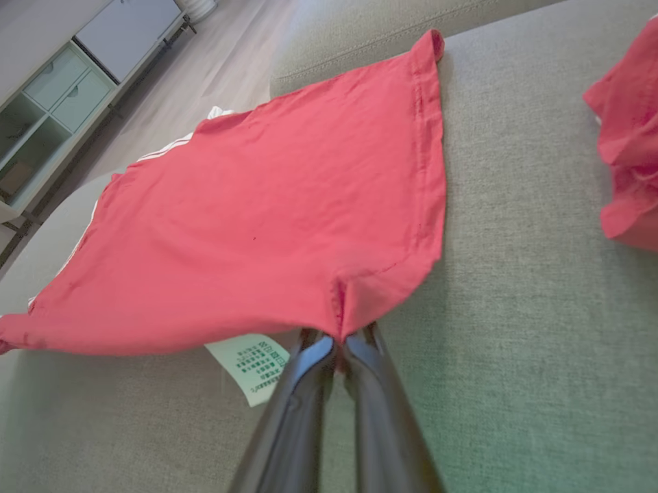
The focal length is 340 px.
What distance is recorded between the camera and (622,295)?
123 millimetres

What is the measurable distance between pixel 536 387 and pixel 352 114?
0.745 ft

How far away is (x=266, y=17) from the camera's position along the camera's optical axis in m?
2.028

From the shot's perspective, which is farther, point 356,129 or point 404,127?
point 356,129

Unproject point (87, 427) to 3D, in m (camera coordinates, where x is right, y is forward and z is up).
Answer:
(-0.169, 0.224, -0.127)

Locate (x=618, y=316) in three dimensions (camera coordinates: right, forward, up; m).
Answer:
(0.108, 0.120, -0.026)

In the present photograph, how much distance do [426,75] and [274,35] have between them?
182.3cm

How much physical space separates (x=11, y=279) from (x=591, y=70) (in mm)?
705

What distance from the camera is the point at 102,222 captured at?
0.382 meters

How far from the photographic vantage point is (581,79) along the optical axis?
194 mm

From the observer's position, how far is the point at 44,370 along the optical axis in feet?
0.944

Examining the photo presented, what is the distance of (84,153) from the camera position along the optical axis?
2090 millimetres

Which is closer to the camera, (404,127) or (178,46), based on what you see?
(404,127)

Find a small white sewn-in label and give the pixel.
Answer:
(249, 366)

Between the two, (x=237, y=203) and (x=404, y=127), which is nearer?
(x=404, y=127)

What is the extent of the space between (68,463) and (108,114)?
249.4 centimetres

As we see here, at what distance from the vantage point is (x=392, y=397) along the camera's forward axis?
0.206ft

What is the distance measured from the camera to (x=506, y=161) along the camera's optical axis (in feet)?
0.593
